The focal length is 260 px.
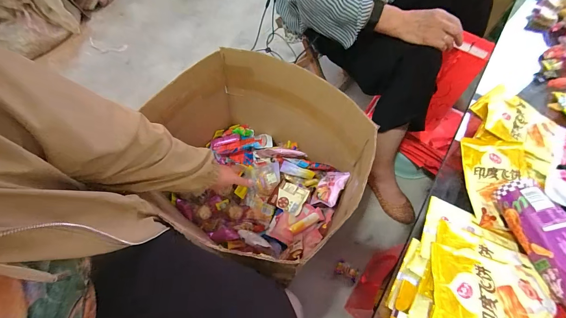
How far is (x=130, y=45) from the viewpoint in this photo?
4.076 ft

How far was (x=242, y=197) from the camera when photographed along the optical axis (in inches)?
29.71

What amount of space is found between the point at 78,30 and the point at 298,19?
1.077 meters

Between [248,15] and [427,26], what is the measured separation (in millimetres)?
1036

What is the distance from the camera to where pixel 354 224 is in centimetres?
89.0

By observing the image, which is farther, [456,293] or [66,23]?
[66,23]

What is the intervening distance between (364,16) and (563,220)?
0.513 m

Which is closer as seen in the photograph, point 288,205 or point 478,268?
point 478,268

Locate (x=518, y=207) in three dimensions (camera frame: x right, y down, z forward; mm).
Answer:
(324, 67, 357)

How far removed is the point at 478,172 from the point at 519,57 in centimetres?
53.1

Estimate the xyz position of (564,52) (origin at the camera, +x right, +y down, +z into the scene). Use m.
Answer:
(0.597, -0.226, 0.550)

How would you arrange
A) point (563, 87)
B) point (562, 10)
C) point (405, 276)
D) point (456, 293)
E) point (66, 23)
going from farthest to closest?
1. point (66, 23)
2. point (562, 10)
3. point (563, 87)
4. point (405, 276)
5. point (456, 293)

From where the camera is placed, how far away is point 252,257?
1.355 feet

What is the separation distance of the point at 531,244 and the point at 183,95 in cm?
71.2

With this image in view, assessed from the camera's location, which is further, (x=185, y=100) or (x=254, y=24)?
(x=254, y=24)

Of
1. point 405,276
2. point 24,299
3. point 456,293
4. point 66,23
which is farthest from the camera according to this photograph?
point 66,23

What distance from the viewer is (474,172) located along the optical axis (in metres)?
0.426

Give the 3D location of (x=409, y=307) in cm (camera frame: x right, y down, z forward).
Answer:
(15.8, 18.6, 32.5)

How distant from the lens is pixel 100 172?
329 mm

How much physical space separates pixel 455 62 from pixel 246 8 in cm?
110.5

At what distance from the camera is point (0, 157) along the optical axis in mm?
187

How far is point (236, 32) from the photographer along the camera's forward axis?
4.381ft

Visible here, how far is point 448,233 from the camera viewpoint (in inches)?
14.47
